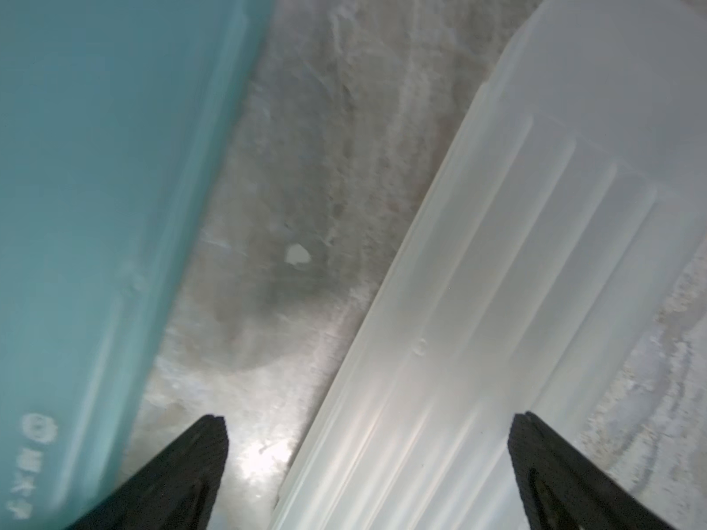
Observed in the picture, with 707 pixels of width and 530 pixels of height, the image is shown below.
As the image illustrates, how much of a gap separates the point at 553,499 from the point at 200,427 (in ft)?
0.323

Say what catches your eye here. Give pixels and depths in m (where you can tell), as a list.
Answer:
- frosted clear pencil case (504, 274)
- loose teal case (44, 182): 0.095 m

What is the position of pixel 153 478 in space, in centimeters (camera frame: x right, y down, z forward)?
(-4.6, 4.6, 6.9)

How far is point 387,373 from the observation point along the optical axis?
114 mm

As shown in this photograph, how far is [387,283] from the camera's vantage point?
0.357 feet

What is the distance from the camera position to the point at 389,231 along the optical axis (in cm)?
10.6

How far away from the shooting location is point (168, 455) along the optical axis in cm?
7.6

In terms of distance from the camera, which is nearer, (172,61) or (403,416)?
(172,61)

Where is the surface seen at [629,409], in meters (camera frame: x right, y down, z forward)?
(0.111, 0.054, 0.119)

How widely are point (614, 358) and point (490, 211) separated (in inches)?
2.95

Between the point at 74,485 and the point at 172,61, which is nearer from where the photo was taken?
the point at 172,61

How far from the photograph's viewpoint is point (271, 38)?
93 millimetres

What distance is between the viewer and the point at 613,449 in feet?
0.400

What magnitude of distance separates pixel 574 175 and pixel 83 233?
0.549ft

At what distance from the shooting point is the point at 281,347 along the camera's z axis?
4.41 inches

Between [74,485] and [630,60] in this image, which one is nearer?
[630,60]

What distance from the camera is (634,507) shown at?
61 mm

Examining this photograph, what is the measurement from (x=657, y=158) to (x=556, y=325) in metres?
0.063
